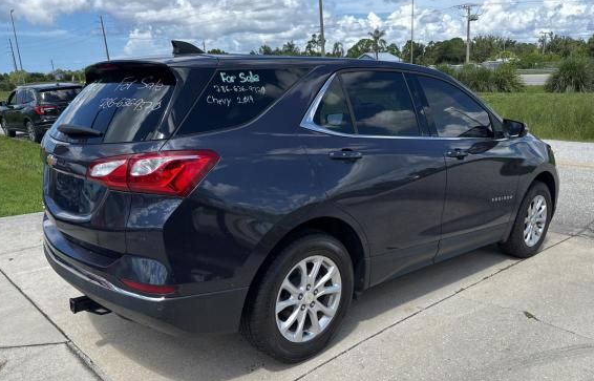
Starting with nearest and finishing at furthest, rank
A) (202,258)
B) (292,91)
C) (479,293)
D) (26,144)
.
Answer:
(202,258) → (292,91) → (479,293) → (26,144)

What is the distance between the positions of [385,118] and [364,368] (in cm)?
165

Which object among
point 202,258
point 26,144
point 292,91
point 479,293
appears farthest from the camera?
point 26,144

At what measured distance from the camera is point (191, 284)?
281 centimetres

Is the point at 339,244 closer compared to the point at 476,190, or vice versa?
the point at 339,244

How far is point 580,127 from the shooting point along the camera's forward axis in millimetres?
15325

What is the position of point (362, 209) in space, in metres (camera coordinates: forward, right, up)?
(3.47, 0.41, -0.12)

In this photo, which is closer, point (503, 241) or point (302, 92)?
point (302, 92)

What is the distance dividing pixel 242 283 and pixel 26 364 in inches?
61.6

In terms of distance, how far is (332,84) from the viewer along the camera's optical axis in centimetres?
356

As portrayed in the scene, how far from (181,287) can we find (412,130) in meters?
2.05

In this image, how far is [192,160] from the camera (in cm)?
280

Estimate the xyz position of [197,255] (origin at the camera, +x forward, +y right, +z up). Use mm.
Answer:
(2793, -496, -326)

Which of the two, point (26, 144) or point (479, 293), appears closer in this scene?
point (479, 293)

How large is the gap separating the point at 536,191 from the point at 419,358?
8.12 feet

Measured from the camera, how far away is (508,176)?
470cm

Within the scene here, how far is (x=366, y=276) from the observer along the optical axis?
3666 mm

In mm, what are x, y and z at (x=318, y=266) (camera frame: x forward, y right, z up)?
(3314, 129, -451)

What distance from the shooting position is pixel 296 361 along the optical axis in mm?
3352

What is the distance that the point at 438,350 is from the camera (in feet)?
11.4

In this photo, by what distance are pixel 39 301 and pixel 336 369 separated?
2.48m

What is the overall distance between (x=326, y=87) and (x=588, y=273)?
296cm

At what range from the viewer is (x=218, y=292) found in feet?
9.47
